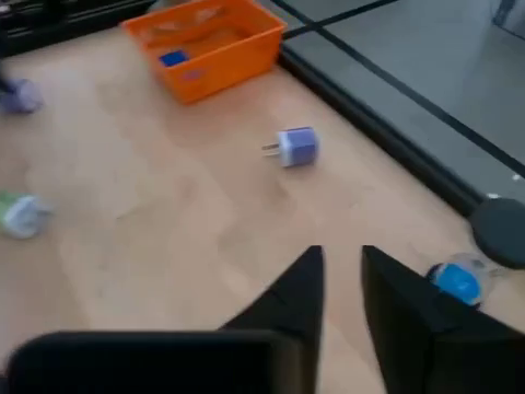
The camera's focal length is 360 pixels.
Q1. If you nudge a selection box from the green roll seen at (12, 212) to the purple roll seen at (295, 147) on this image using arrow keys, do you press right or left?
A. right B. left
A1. A

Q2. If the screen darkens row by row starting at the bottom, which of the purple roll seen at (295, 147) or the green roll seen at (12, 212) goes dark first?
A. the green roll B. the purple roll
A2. A

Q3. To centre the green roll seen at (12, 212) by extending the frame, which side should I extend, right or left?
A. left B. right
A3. A

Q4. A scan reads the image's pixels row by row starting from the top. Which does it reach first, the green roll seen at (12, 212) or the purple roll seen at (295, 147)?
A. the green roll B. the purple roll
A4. B

